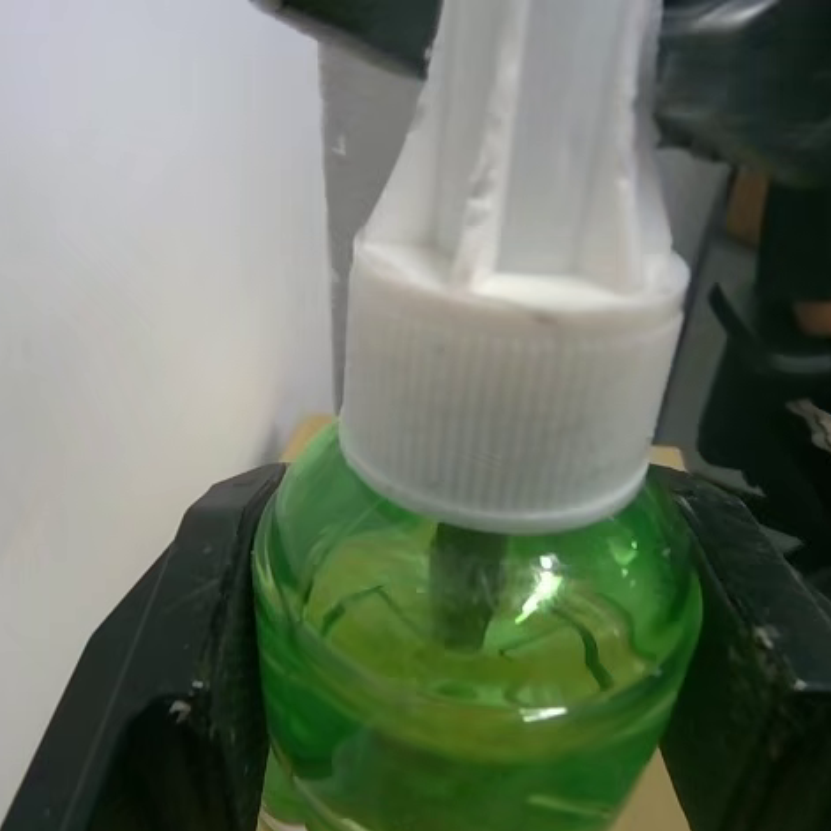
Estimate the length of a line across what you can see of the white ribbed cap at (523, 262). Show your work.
Actual size: about 2.7 cm
Opposite edges: (355, 250), (686, 274)
Size in pixels = sqrt((686 - 355)^2 + (274 - 250)^2) = 332 px
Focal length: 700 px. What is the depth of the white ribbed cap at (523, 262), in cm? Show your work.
Depth = focal length * actual size / size in pixels = 700 * 2.7 / 332 = 5.7 cm
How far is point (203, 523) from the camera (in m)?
0.073
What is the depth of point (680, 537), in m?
0.068
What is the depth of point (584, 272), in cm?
5.6
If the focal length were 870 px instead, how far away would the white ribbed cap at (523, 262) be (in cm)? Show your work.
Depth = focal length * actual size / size in pixels = 870 * 2.7 / 332 = 7.1 cm
